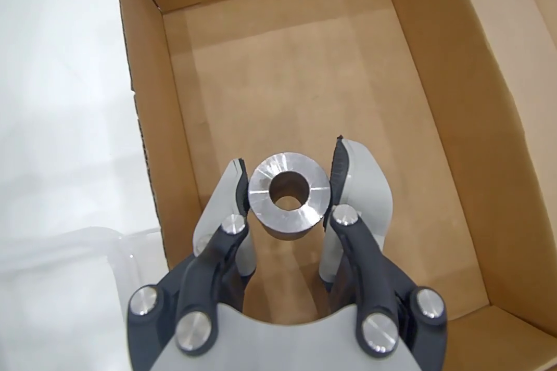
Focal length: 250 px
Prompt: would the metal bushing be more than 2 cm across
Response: Yes

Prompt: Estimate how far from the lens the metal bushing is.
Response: 11.0 cm

